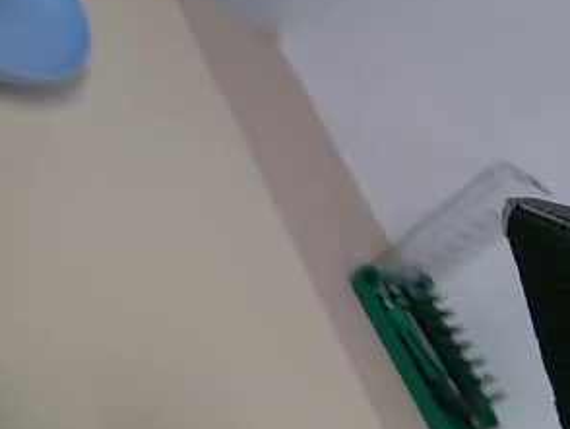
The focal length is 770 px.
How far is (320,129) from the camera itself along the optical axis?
0.84m

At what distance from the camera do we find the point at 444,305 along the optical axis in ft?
2.43

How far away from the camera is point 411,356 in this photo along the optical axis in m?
0.63

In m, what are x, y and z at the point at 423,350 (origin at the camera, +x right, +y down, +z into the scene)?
(0.108, 0.108, 0.636)

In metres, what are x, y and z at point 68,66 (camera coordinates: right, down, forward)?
(-0.139, -0.095, 0.480)

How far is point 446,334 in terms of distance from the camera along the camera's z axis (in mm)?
697

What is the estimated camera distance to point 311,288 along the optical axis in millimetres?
588

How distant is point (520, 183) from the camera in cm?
69.4

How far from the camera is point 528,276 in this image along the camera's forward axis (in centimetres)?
10.2

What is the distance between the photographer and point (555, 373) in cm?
9.5

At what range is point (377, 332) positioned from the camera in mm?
635

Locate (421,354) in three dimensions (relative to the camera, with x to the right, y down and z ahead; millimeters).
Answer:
(106, 110, 633)
